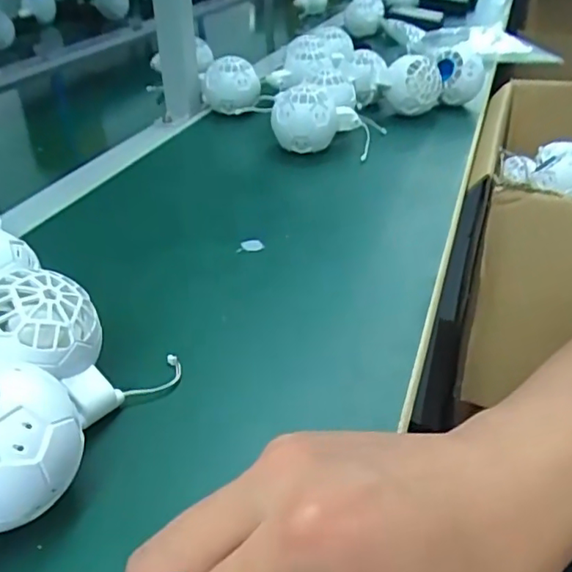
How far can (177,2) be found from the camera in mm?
543

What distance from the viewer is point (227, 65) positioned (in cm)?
62.4

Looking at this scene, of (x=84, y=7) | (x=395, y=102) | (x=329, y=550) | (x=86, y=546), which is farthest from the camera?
(x=84, y=7)

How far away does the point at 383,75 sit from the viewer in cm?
62.8

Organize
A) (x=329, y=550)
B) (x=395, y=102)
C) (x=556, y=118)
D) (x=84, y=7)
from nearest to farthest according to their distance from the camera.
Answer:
(x=329, y=550), (x=395, y=102), (x=556, y=118), (x=84, y=7)

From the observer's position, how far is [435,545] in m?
0.15

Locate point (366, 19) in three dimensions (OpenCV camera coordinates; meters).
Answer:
(0.145, -0.480, 1.028)

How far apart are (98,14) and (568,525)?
129.6 cm

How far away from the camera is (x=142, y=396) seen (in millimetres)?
290

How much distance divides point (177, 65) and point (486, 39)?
0.62 metres

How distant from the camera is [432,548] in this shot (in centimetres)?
15.4

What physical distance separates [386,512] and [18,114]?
2619 millimetres

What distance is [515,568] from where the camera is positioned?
163 millimetres

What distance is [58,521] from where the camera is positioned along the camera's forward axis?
234 millimetres

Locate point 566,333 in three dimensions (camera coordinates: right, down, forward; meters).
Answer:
(0.252, 0.043, 0.513)

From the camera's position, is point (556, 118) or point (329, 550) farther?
point (556, 118)

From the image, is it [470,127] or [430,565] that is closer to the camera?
[430,565]

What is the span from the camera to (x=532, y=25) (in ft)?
8.27

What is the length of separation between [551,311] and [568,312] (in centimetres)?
1.5

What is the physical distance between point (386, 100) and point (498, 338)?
0.968 feet

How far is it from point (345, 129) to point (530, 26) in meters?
2.41

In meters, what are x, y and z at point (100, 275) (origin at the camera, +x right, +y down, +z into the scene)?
(-0.172, -0.010, 0.530)

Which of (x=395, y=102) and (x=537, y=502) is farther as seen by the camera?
(x=395, y=102)
